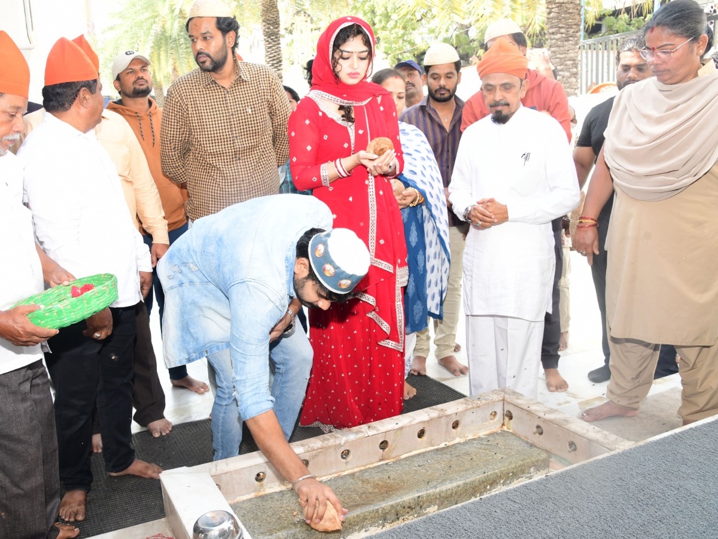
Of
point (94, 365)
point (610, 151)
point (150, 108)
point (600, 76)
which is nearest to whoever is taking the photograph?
point (94, 365)

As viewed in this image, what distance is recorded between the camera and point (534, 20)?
1273 centimetres

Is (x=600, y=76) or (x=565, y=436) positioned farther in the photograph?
(x=600, y=76)

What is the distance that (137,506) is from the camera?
2904 millimetres

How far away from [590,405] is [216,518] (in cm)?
284

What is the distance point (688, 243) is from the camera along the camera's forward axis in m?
3.15

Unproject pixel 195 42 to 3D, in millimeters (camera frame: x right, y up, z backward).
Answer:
(-889, 1234, -3613)

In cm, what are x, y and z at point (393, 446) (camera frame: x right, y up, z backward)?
(13, -68, -258)

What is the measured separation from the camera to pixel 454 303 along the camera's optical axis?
4.46m

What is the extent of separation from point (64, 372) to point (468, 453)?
169cm

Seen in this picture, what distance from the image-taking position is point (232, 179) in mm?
3686

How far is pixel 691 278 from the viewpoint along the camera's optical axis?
3197mm

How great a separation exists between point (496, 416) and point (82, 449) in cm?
178

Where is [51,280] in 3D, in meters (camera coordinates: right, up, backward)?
(-1.17, -0.04, -2.53)

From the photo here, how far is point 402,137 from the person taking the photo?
384 centimetres

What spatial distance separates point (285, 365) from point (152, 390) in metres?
1.17

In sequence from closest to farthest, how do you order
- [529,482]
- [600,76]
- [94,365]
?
[529,482] < [94,365] < [600,76]

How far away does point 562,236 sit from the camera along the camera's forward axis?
14.0 ft

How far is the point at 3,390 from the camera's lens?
2.16 meters

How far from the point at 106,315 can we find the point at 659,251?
256 centimetres

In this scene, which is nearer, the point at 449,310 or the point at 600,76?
the point at 449,310

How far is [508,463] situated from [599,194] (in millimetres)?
1787
